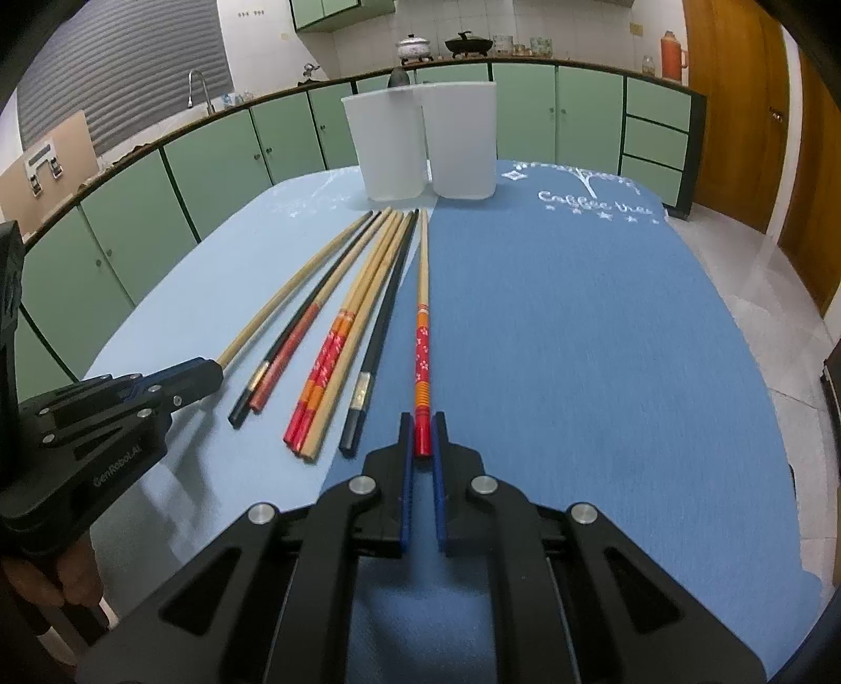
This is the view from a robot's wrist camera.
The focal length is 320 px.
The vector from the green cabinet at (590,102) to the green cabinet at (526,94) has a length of 35.0 centimeters.
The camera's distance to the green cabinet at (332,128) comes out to 165.1 centimeters.
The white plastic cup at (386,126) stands 11.3 centimeters high.
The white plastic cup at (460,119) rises 11.4 centimeters from the table.
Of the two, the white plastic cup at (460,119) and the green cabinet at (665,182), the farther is the green cabinet.
